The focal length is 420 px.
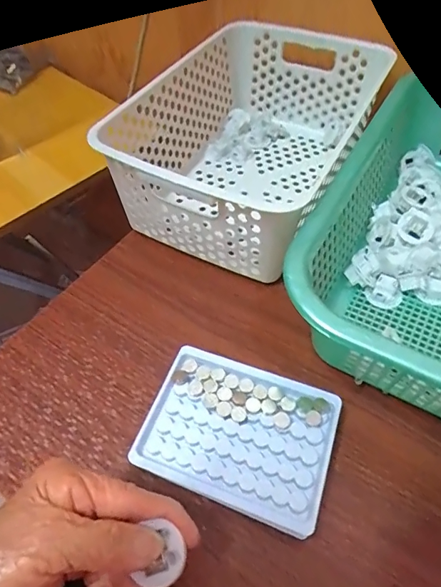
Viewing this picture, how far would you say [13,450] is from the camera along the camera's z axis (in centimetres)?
32.0

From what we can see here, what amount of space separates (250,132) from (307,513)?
0.45m

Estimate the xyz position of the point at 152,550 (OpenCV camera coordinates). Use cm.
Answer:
(-3.5, 13.4, 21.9)

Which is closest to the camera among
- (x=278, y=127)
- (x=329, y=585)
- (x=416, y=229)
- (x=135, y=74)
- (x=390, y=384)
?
(x=329, y=585)

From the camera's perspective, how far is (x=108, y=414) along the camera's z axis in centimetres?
33.6

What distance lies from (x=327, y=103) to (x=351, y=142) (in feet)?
0.64

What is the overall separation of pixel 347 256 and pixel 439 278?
0.08m

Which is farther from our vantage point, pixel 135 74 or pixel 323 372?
pixel 135 74

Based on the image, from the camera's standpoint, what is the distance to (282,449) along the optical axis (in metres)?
0.30

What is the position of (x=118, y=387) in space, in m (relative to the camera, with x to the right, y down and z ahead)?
(-0.086, 0.079, 0.352)

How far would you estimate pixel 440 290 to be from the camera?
15.06 inches

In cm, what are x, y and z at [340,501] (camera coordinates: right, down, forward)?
(8.6, 14.8, 29.9)

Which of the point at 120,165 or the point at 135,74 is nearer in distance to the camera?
the point at 120,165

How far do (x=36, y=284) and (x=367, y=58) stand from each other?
2.356 feet

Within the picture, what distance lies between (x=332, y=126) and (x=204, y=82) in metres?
0.17

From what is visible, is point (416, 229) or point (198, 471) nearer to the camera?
point (198, 471)

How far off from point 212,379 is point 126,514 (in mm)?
117

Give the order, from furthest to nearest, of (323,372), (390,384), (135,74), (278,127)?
1. (135,74)
2. (278,127)
3. (323,372)
4. (390,384)

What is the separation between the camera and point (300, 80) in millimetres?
543

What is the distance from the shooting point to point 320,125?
0.56 metres

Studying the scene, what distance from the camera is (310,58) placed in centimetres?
51.9

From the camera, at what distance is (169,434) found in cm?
30.4

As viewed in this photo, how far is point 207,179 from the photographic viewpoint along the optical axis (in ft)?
1.67
